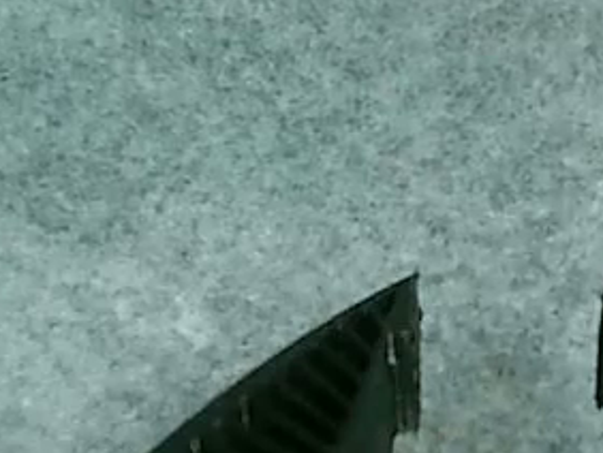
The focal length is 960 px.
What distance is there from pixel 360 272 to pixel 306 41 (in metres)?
0.035

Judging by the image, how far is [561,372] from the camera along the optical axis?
14.3 cm

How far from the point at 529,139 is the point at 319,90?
0.032 m

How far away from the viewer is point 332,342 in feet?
0.375

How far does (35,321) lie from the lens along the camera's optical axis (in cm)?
14.5

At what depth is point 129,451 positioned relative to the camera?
14.7 centimetres

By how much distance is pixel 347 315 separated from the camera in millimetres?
121

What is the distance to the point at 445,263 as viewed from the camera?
0.142 m

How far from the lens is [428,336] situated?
0.143 meters

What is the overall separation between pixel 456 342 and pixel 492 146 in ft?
0.098

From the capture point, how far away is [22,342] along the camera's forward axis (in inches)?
5.74

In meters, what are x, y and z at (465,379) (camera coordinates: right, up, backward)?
(0.024, -0.023, -0.144)

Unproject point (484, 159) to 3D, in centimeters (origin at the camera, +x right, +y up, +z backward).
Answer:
(2.7, 1.0, -14.1)

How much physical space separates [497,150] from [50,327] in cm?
6.9

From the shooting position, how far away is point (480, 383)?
0.471 feet

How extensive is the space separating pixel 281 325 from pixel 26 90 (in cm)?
4.9

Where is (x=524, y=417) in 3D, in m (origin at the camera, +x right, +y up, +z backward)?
(0.033, -0.029, -0.144)
